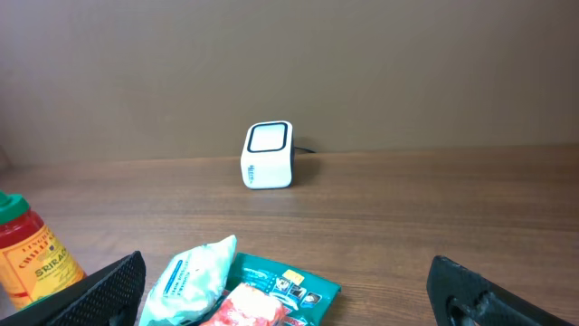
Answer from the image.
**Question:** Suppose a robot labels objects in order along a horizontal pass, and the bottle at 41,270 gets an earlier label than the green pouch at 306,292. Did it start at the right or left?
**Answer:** left

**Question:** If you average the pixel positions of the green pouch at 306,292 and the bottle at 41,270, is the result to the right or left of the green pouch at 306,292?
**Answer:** left

